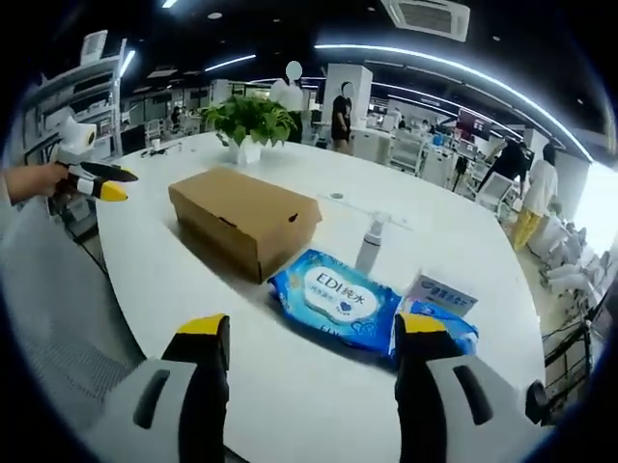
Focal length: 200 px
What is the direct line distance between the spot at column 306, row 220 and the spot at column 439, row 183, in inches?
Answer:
About 118.4in.
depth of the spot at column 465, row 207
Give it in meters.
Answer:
About 0.711m.
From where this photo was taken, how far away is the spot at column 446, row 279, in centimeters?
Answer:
That's 25.5cm.
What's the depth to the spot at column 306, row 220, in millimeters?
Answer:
It's about 352mm away.
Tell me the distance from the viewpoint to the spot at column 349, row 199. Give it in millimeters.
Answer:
Maybe 601mm.
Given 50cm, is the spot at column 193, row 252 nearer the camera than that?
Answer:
yes
